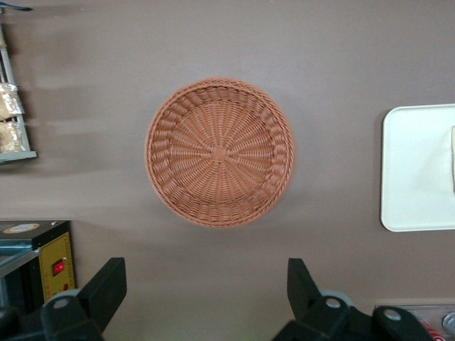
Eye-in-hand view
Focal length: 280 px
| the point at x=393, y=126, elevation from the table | 0 millimeters. |
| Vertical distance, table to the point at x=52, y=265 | 80 millimeters. |
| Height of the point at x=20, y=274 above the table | 142 millimeters. |
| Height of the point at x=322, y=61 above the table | 0 millimeters. |
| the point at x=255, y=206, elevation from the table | 41 millimeters. |
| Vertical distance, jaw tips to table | 439 millimeters. |
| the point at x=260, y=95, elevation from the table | 58 millimeters. |
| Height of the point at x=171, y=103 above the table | 54 millimeters. |
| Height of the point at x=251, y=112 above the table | 18 millimeters. |
